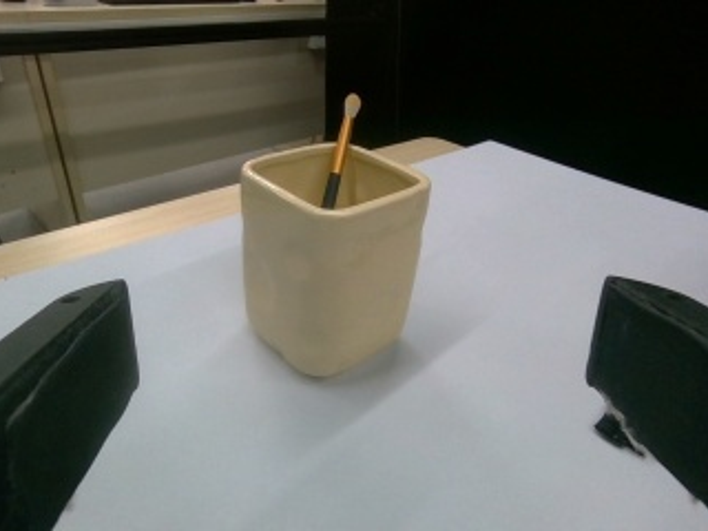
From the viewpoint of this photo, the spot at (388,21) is 53 inches away.
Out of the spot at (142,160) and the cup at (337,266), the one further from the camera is the spot at (142,160).
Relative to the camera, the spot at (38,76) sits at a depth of 45 inches.
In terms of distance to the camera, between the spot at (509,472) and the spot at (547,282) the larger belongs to the spot at (547,282).
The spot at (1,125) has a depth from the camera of 44 inches.
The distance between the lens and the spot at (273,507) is 8 inches.
